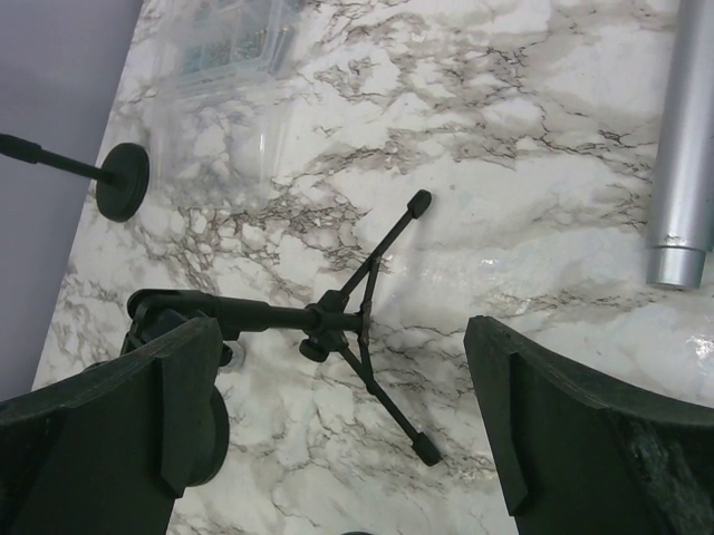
Operator: Were the two exactly the same model, which would appear bigger in this gripper's view, the silver microphone at pixel <682, 155> or the small tripod at pixel <364, 323>?
Robot: The silver microphone.
Operator: For a person standing where the camera is and facing the same way, which hand, right or left, is farther from the silver microphone at pixel <682, 155>?
Robot: Left.
Operator: When shrinking the frame from the left edge only, which survives the crop longest, the small tripod at pixel <364, 323> or the silver microphone at pixel <682, 155>?
Robot: The silver microphone.
